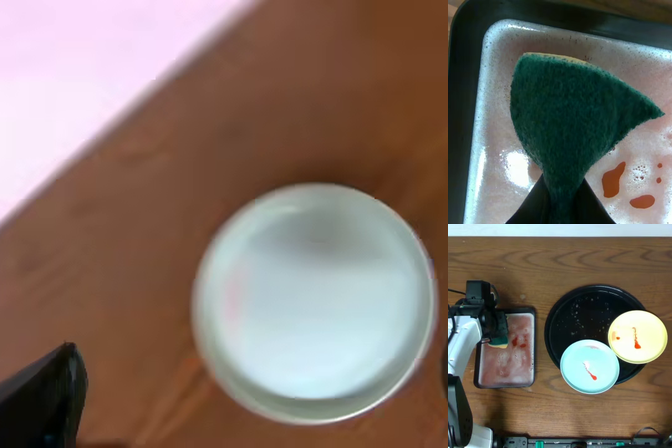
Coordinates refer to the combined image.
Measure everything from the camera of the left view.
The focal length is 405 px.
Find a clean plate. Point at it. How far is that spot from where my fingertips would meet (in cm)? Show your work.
Where the fingertips would meet: at (250, 370), depth ≈ 9.5 cm
Clean plate: at (317, 302), depth ≈ 32.1 cm
Ahead = object depth - fingertip depth = 32.1 - 9.5 = 22.6 cm
Right of the fingertips ≈ 5.2 cm
Down from the fingertips ≈ 2.9 cm
Distance = sqrt(ahead^2 + right^2 + down^2) = sqrt(22.6^2 + 5.2^2 + 2.9^2) = 23.4 cm
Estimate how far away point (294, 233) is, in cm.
35.5
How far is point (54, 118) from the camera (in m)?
0.466
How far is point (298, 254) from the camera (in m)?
0.344
